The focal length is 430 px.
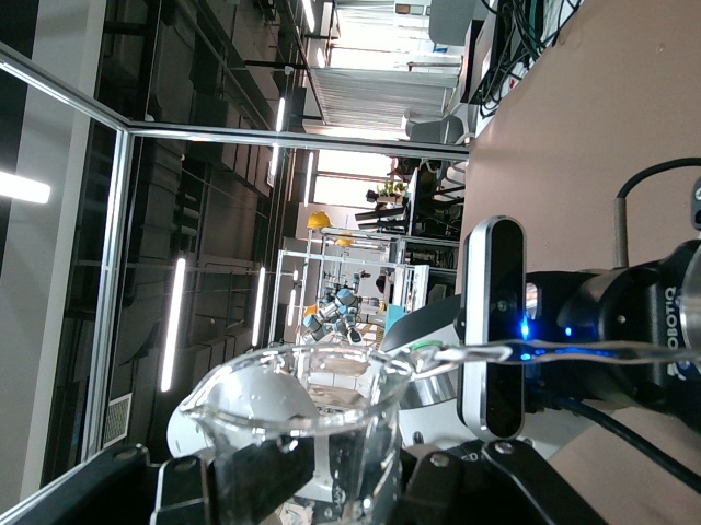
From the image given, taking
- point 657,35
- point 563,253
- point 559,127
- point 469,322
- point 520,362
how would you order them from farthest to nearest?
point 559,127
point 563,253
point 657,35
point 469,322
point 520,362

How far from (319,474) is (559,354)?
0.138 m

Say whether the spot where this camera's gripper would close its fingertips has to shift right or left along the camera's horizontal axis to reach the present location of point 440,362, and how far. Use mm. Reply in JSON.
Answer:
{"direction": "right", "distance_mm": 50}

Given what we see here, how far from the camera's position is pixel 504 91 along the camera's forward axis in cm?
102.9

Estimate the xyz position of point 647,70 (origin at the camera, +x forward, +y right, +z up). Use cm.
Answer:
(44.1, 30.9, 20.4)

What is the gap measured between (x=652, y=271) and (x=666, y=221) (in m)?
0.244

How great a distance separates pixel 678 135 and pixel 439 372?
35.8 centimetres

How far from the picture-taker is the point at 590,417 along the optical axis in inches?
8.32

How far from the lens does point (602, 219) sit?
0.499m

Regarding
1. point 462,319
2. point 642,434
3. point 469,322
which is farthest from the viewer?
point 642,434

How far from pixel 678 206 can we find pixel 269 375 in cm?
40.6

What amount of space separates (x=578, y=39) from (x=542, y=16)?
228 millimetres

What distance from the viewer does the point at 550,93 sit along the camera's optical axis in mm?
709

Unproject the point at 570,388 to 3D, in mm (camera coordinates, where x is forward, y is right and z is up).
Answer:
(211, 109, -63)

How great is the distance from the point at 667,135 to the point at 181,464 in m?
0.481

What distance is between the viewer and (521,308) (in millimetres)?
209

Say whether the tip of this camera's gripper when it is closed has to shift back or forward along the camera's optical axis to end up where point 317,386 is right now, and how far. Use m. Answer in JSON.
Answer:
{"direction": "back", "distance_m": 0.031}

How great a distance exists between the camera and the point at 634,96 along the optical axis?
458 millimetres

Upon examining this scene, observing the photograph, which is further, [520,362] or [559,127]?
[559,127]

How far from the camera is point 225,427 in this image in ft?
0.353

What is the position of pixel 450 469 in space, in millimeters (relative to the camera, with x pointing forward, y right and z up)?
(107, 25, -52)

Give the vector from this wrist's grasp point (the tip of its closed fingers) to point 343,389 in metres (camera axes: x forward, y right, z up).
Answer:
(-0.031, 0.008, 0.020)

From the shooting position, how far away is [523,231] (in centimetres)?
21.4

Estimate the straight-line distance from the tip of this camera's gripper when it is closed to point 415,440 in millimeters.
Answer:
73

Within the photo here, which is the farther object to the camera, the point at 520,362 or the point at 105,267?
the point at 105,267

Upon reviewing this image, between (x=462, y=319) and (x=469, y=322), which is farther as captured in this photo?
(x=462, y=319)

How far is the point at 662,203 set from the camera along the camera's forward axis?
1.295 ft
